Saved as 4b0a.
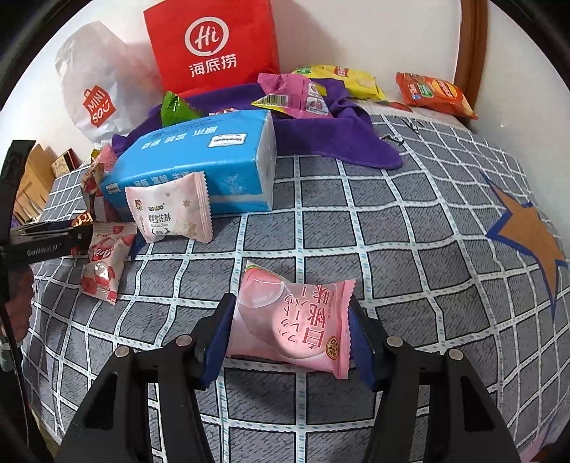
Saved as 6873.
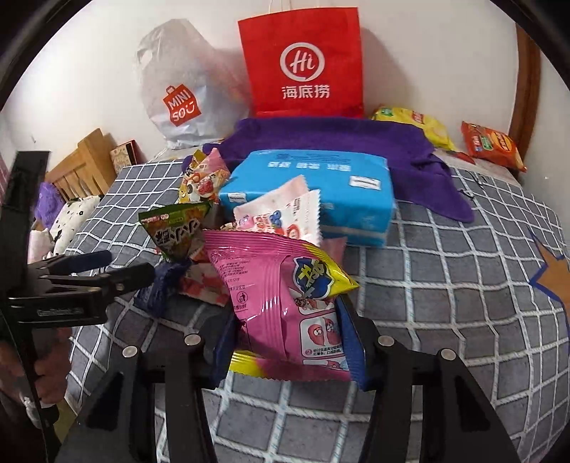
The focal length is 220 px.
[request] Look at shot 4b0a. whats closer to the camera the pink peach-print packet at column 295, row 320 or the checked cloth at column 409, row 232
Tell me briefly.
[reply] The pink peach-print packet is nearer.
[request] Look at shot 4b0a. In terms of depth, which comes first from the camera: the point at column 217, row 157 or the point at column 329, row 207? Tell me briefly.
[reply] Pretty sure it's the point at column 217, row 157.
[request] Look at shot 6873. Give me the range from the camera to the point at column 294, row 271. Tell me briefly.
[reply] Around 106 millimetres.
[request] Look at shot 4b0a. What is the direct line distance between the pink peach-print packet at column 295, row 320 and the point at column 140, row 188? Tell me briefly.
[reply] About 145 millimetres apart.
